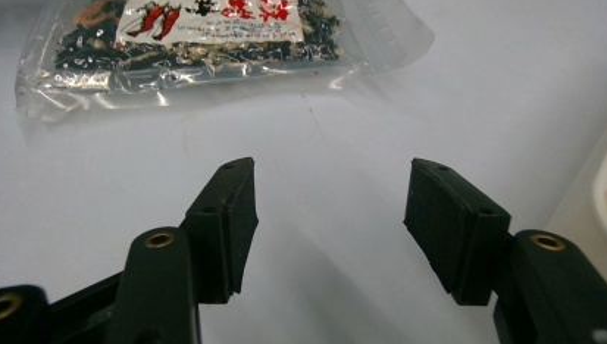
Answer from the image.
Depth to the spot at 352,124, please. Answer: Estimated at 19.3 centimeters.
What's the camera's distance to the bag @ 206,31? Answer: 20.4 centimeters.
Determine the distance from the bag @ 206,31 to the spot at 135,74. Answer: approx 5.2 centimeters
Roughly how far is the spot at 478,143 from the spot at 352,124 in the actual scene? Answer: I'd say 7.4 centimeters.
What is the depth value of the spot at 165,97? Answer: The spot at 165,97 sits about 20.8 centimeters away.
